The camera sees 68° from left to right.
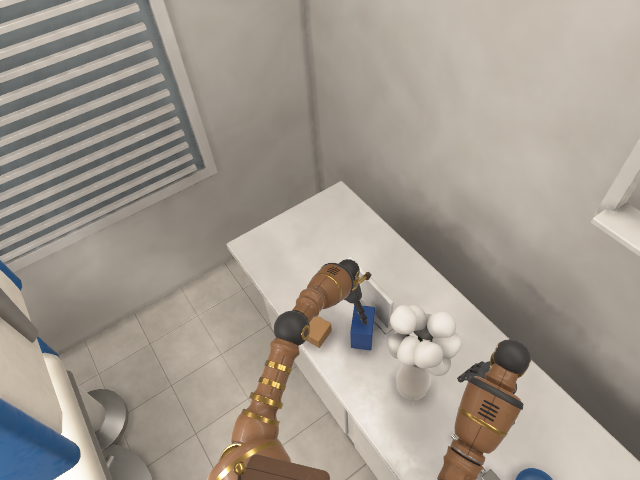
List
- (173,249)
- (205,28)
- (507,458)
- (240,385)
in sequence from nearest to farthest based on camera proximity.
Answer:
1. (507,458)
2. (205,28)
3. (240,385)
4. (173,249)

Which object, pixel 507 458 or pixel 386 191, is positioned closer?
pixel 507 458

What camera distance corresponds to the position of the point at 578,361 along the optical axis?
1888 millimetres

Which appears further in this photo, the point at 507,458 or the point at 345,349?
the point at 345,349

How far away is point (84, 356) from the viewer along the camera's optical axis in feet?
9.327

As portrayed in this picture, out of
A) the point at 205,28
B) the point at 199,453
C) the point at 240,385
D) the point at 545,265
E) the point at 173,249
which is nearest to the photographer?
the point at 545,265

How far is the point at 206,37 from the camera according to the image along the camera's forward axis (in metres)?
2.120

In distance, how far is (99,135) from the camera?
2.067 meters

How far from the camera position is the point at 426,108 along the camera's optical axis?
75.17 inches

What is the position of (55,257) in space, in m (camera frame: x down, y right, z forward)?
(0.088, -1.330, 2.398)

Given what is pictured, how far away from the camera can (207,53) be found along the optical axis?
2.171 m

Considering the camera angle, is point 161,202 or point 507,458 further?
point 161,202

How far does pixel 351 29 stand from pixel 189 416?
2.115 meters

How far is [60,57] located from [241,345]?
174.7 centimetres

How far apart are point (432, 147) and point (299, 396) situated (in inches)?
59.31

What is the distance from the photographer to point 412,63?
184.7 cm

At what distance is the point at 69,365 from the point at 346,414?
1.730 m

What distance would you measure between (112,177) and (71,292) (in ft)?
2.584

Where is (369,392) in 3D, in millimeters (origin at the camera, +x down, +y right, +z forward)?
(548, 178, 1714)

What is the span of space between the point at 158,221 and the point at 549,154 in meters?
1.982

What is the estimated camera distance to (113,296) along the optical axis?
110.49 inches

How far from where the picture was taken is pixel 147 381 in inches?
107.15

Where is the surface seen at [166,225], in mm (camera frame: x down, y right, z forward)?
(-82, -866, 2692)
